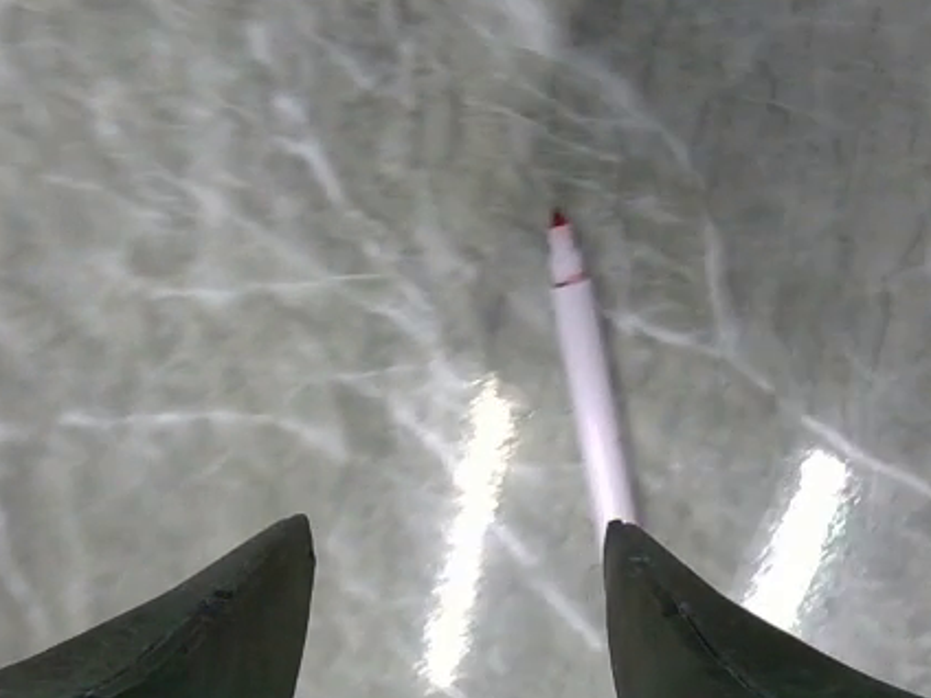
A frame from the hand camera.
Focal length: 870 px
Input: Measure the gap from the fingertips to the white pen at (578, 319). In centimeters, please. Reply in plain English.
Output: Around 6.7 centimetres, I'd say.
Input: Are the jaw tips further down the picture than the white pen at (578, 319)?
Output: Yes.
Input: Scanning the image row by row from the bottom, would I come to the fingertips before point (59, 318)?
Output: Yes.
